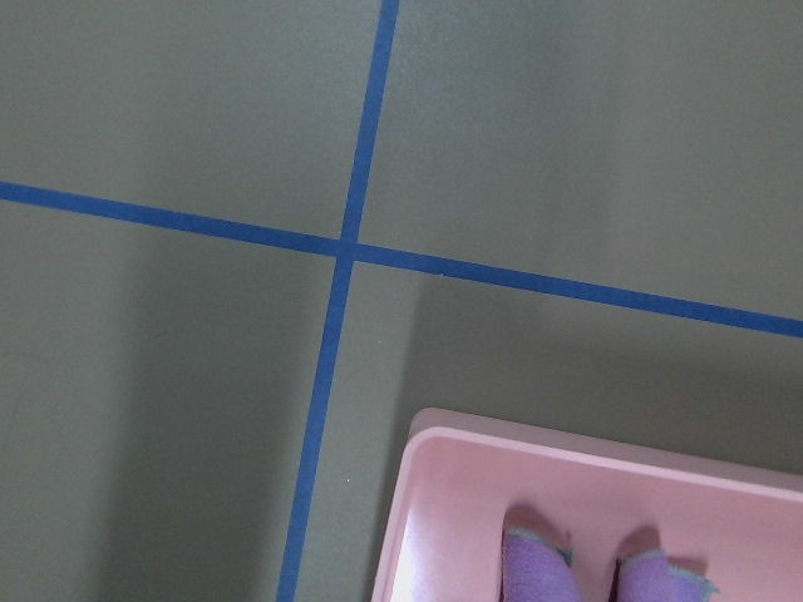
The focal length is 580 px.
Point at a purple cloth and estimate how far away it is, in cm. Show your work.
Location: (536, 576)
Opposite edges: (502, 565), (566, 565)
Span in pixels = 566 - 502 = 64 px
Physical span ≈ 3.3 cm
Distance from the camera = focal length * physical span / span in pixels = 580 * 3.3 / 64 = 29.9 cm
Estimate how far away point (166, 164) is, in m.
0.329
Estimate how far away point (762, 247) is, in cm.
33.8
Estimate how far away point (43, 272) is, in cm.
32.7
